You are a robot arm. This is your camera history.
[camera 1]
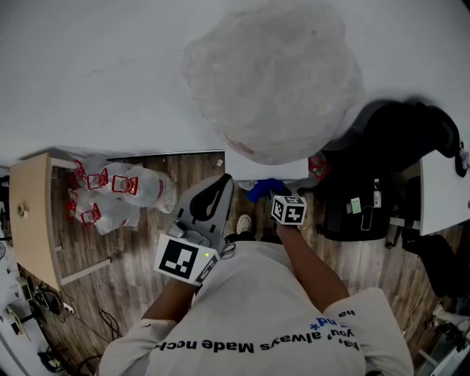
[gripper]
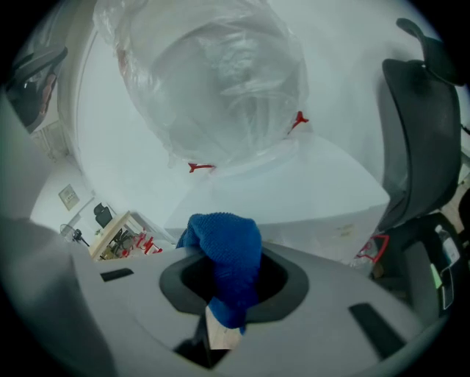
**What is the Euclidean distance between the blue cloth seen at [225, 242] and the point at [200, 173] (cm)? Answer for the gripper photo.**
39cm

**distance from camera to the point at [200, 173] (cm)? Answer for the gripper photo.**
42cm

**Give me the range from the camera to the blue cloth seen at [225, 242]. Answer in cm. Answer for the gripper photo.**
6cm

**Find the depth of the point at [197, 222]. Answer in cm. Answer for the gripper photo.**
7cm

